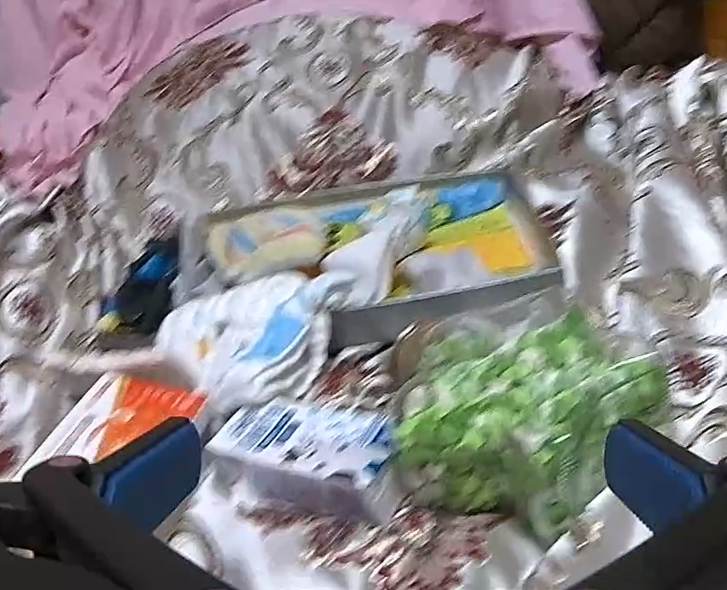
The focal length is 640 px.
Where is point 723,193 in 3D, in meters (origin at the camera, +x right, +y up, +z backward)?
(0.288, 0.081, -0.447)

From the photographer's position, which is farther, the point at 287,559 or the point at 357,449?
the point at 357,449

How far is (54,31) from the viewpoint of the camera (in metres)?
1.059

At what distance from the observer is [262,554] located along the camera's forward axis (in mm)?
283

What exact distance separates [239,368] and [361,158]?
38.6 centimetres

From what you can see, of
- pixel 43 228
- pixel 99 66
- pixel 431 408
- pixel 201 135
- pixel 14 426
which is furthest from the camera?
pixel 99 66

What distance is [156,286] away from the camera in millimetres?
473

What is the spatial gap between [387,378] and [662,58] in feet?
2.066

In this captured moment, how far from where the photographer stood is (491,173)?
0.614m

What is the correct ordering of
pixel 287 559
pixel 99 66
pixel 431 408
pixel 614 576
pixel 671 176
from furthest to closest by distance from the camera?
pixel 99 66 > pixel 671 176 > pixel 431 408 > pixel 287 559 > pixel 614 576

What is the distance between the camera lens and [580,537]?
0.235m

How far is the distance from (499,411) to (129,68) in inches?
39.30

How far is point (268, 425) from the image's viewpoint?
0.351m

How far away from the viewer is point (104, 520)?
0.074 metres

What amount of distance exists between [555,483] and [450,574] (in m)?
0.062

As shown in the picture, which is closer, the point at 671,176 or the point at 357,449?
the point at 357,449

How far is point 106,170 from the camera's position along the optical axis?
0.713 meters

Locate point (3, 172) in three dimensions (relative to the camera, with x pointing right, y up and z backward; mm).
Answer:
(-524, 171, -802)

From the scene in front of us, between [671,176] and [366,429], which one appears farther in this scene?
[671,176]

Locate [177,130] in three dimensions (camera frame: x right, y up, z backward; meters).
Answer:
(-0.224, 0.195, -0.722)

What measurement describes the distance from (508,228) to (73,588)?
52.9 cm

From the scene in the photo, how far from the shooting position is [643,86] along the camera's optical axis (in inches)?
25.60

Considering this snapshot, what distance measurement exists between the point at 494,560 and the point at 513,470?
0.140 feet
